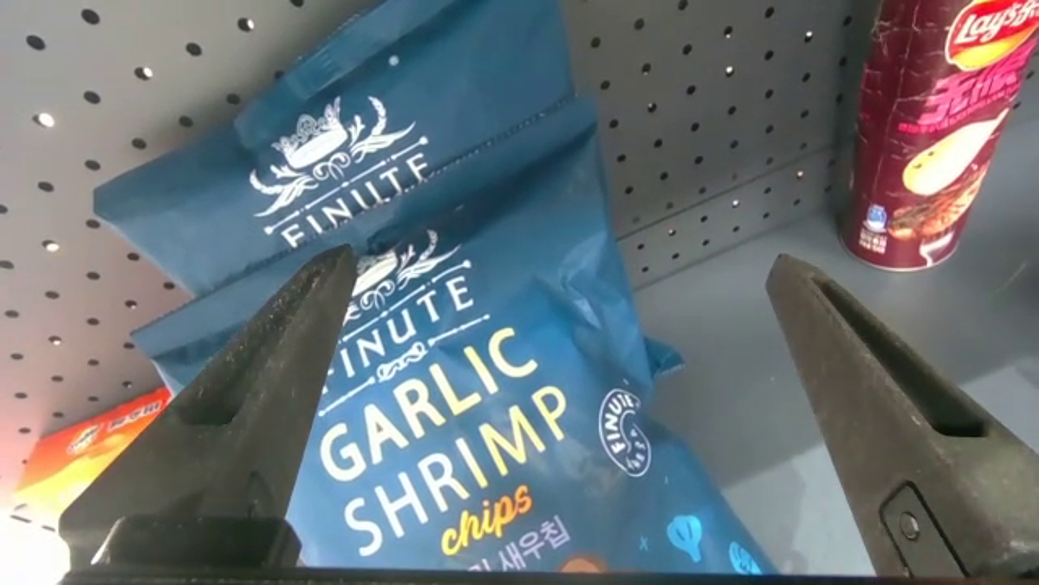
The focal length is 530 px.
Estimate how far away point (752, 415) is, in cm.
31.7
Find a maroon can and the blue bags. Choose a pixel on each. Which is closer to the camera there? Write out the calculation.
Maroon can: at (940, 132), depth: about 26.6 cm
Blue bags: at (471, 374), depth: about 18.5 cm
Compare the depths: 18.5 < 26.6
Closer: blue bags
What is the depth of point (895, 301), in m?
0.341
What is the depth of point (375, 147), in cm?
21.1
